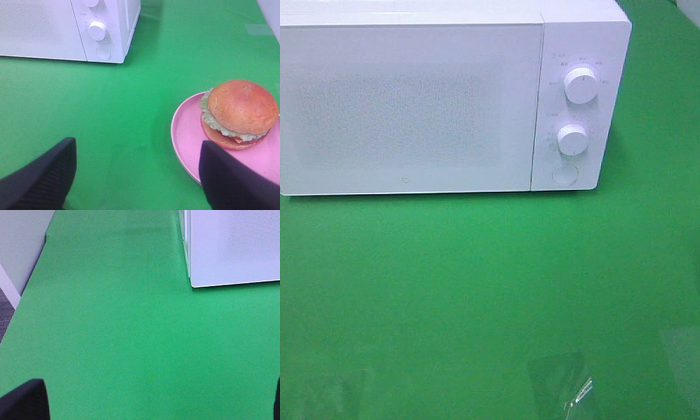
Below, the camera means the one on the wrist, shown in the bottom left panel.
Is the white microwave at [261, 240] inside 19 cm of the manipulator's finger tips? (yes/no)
no
